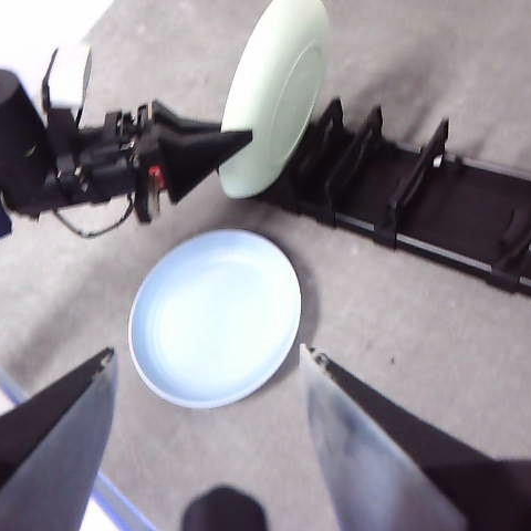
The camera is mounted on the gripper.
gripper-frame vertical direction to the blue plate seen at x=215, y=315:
down
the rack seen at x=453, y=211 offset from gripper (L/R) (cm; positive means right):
+23.2
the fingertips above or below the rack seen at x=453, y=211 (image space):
below
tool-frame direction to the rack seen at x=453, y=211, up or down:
down
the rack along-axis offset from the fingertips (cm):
37.5
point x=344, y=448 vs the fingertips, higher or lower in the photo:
lower
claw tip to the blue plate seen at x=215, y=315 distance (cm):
43.1
